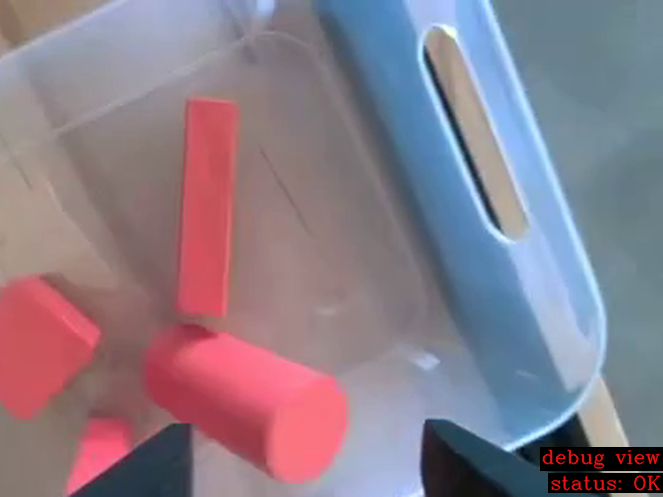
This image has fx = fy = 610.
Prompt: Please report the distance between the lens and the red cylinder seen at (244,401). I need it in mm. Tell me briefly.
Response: Depth: 157 millimeters.

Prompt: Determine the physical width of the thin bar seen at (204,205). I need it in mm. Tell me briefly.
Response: Close to 16 millimeters.

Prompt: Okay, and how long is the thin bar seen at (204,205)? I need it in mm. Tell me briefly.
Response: Looks like 63 millimeters.

